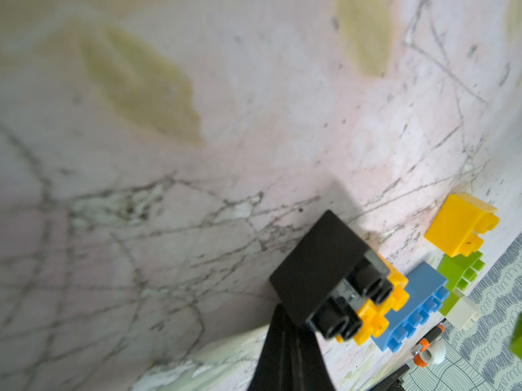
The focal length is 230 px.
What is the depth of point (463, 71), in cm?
8.5
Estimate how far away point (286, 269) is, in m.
0.08
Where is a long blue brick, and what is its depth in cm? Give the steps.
Location: (427, 290)
Edge pixels: (383, 351), (437, 270)
Span in pixels = √((437 - 383)² + (351 - 270)²) = 97 px
Actual span ≈ 6.8 cm
Depth = focal length × actual span / span in pixels = 230 × 6.8 / 97 = 16.1 cm
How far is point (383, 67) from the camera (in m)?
0.06
